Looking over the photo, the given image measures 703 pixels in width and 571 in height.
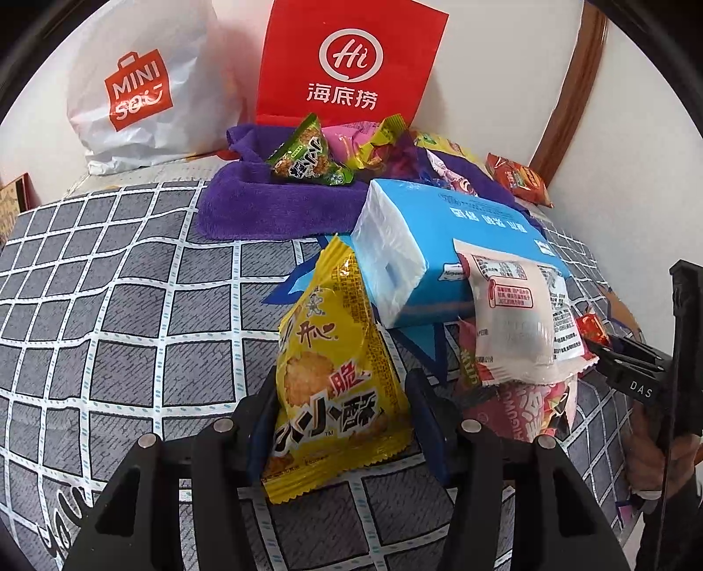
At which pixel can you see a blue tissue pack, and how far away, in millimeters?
(440,246), 125 millimeters

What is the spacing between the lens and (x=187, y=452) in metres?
0.065

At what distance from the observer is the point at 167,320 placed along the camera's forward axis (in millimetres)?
125

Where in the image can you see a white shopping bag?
(145, 88)

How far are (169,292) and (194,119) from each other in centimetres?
25.2

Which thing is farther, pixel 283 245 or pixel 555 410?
pixel 283 245

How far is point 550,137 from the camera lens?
45.3cm

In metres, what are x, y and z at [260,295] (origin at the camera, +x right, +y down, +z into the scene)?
(-0.050, -0.005, 0.151)

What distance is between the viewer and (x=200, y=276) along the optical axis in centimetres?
15.1

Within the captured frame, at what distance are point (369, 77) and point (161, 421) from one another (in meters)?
0.413

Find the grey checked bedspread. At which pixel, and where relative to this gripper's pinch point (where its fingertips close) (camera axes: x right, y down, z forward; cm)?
(132, 308), offset (-12.3, -3.3, -1.0)

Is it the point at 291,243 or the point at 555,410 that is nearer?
the point at 555,410

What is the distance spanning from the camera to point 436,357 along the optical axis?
15.1cm

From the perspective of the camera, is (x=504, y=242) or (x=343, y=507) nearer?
(x=343, y=507)

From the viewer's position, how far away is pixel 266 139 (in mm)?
280

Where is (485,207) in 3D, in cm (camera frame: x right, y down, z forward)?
(10.2, -7.2, 17.2)

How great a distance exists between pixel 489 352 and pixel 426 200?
0.331 feet

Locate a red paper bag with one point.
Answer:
(347, 57)

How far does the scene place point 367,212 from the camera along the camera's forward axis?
17.4 cm

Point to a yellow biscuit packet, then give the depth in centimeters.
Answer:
[338, 352], 9.0 centimeters

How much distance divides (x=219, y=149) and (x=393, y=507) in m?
0.407

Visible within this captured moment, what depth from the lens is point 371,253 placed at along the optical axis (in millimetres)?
170
